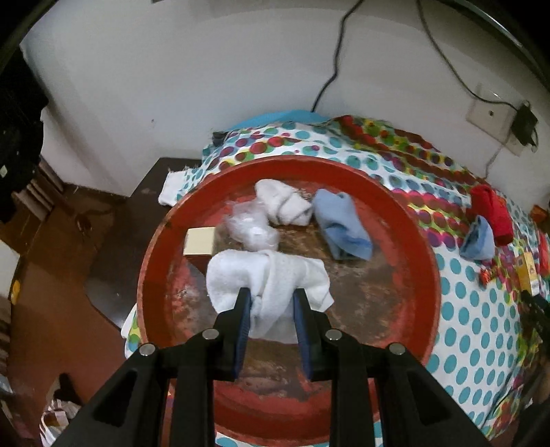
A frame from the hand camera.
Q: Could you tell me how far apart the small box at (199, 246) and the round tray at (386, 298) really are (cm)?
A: About 20.3 centimeters
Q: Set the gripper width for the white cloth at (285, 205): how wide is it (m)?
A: About 0.054 meters
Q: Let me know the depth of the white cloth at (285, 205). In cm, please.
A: About 23.4 centimeters
